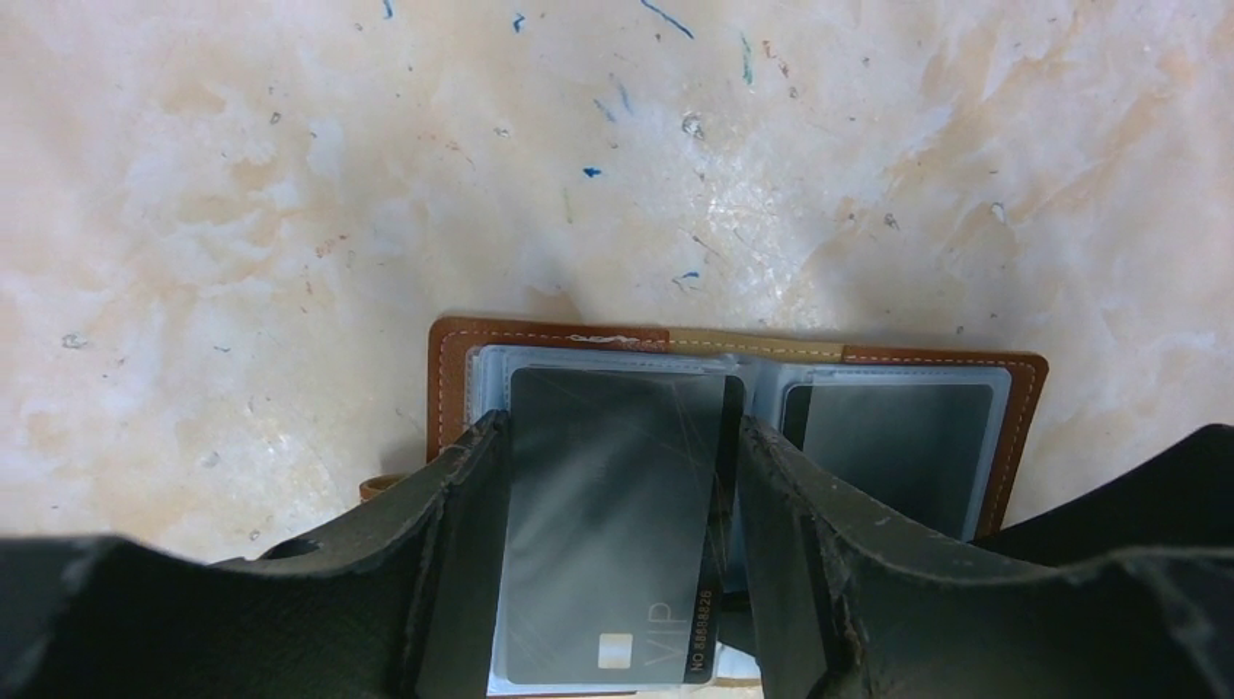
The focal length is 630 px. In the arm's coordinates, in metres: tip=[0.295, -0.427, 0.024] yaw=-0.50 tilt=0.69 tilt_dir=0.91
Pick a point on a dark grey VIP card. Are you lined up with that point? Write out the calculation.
Dark grey VIP card: pixel (619, 491)
Going straight down, the gripper lands at: (627, 431)
Error right in the image ~ -0.002 m
Error up in the image ~ -0.016 m
Image right, in the arm's axes = (cos(yaw), sin(yaw)) = (cos(-0.50), sin(-0.50)) = (0.878, -0.479)
Image up, in the arm's axes = (-sin(yaw), cos(yaw)) = (0.479, 0.878)
Move = error right * image right + error up * image up = -0.002 * (0.878, -0.479) + (-0.016) * (0.479, 0.878) = (-0.009, -0.013) m
Target = tip + move = (0.295, -0.427) + (-0.009, -0.013) = (0.286, -0.440) m
Length of the move = sqrt((-0.009)**2 + (-0.013)**2) = 0.016 m
Lined up (within 0.02 m)? 0.016 < 0.02, so yes
